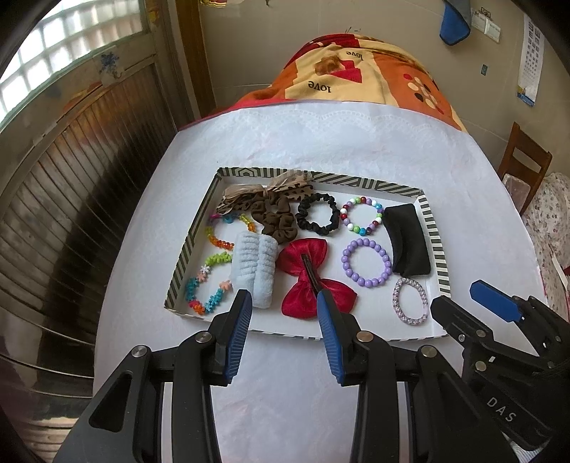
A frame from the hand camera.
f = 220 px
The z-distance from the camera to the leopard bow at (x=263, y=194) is 29.7cm.
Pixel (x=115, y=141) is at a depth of 33.4cm.
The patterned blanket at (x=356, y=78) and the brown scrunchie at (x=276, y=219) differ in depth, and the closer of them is the brown scrunchie.
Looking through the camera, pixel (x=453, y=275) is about 25.5cm away.
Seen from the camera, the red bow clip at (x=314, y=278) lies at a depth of 23.9cm.
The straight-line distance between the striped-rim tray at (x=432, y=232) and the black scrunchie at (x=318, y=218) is 17.0cm.
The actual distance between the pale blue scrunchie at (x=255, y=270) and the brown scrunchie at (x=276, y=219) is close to 8.0cm.
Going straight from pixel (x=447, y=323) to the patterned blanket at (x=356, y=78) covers 53.1cm.
